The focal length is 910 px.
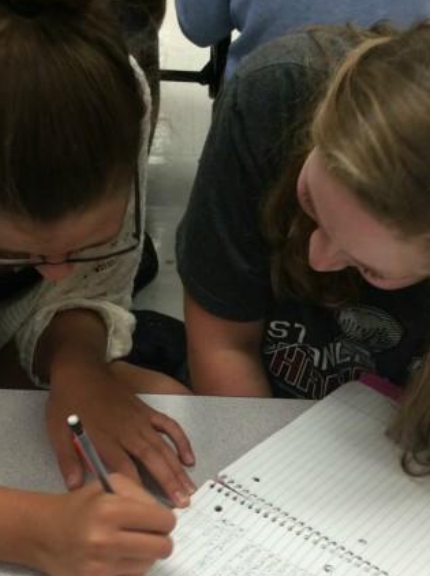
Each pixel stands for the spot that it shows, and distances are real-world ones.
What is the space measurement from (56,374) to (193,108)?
6.86 feet

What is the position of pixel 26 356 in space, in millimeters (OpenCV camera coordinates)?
(-228, 85, 1105)

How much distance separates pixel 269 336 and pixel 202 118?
1.87m

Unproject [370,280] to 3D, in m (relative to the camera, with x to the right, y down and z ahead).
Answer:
(0.15, -0.01, 0.87)

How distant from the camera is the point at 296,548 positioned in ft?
2.50

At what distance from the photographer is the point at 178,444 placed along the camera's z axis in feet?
2.85

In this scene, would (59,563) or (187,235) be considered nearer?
(59,563)

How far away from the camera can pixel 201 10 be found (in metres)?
1.77

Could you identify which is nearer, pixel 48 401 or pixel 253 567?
pixel 253 567

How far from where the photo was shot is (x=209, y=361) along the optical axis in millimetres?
1103

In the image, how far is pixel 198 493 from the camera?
817mm

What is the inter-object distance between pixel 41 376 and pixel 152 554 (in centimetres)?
43

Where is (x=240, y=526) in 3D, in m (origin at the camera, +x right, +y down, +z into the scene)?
(0.02, 0.21, 0.78)

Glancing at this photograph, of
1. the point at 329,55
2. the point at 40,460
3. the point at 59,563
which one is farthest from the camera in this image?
the point at 329,55

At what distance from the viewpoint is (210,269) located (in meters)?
1.07

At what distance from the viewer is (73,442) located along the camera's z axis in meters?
0.85

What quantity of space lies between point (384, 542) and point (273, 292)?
376mm

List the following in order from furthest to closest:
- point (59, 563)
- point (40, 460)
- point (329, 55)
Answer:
point (329, 55), point (40, 460), point (59, 563)

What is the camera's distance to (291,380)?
1159 mm

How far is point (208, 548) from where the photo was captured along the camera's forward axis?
76 centimetres

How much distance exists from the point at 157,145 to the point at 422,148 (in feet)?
6.78

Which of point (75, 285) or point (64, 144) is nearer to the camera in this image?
point (64, 144)

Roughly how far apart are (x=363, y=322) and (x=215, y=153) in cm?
26
